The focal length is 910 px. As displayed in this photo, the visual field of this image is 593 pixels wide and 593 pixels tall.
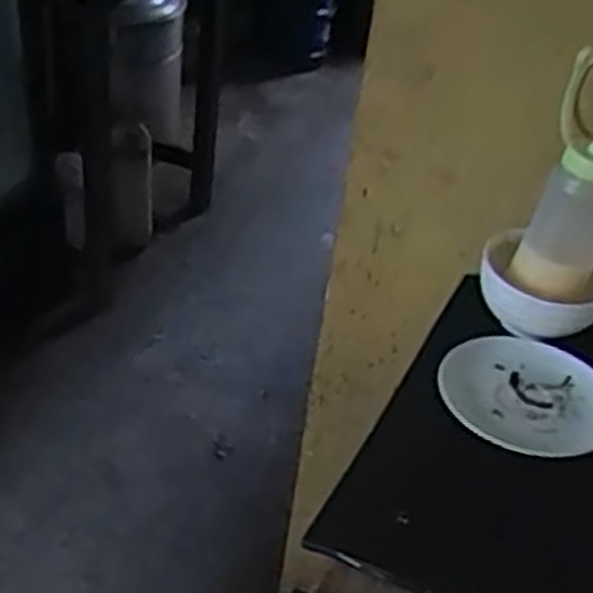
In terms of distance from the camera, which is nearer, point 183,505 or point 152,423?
point 183,505

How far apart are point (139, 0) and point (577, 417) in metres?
2.042

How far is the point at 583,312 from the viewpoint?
0.894 m

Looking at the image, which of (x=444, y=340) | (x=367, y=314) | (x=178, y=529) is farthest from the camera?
(x=178, y=529)

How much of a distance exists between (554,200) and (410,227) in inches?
8.47

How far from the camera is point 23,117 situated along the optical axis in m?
1.741

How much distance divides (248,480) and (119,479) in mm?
262

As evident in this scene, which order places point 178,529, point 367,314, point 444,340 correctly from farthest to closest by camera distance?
point 178,529
point 367,314
point 444,340

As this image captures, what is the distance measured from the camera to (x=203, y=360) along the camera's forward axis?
199.9 centimetres

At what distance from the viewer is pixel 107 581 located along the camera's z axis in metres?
1.491

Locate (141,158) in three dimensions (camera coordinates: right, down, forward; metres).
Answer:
(-0.357, -0.309, 2.106)

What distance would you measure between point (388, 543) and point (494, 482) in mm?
113

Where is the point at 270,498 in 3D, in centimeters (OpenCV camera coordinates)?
(-4.7, 37.0, 163.3)

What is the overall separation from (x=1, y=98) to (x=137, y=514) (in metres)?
0.805

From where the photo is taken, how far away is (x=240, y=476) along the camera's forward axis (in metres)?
1.709

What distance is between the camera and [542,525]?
2.536 ft

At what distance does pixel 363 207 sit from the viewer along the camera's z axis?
1067 millimetres

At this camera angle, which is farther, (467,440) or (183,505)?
(183,505)

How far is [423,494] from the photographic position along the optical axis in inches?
31.68

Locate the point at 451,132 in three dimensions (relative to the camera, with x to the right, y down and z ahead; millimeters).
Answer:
(161, -170, 1032)

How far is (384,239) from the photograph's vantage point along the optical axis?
1.076 meters

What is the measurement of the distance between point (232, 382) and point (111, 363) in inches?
10.50

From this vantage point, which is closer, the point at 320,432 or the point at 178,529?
the point at 320,432
